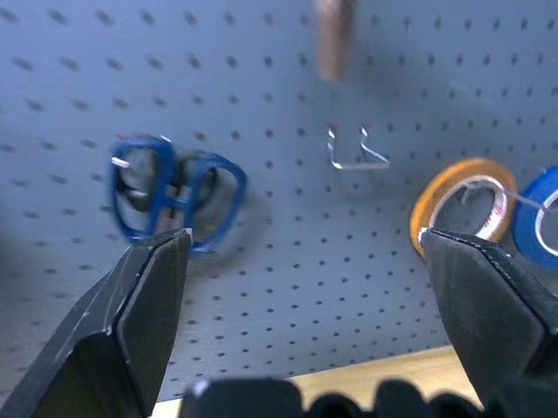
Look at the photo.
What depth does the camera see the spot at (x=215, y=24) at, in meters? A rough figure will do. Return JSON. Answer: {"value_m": 0.21}
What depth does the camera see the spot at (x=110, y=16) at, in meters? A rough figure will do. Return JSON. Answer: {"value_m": 0.20}
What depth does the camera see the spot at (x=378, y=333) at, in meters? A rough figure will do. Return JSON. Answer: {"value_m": 0.37}
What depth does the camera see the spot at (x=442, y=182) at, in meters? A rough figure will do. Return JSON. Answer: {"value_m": 0.28}
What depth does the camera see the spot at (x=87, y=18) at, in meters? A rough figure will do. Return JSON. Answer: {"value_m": 0.20}
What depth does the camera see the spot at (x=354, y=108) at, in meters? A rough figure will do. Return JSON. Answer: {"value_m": 0.25}
